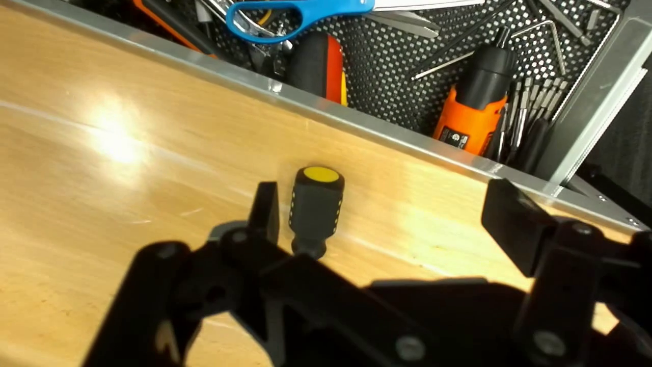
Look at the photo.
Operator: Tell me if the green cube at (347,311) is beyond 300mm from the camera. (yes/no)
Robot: I'd need a view that shows the green cube, and this one doesn't.
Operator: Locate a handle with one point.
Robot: (317,208)
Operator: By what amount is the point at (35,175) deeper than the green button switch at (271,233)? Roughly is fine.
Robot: I don't see any green button switch in this image.
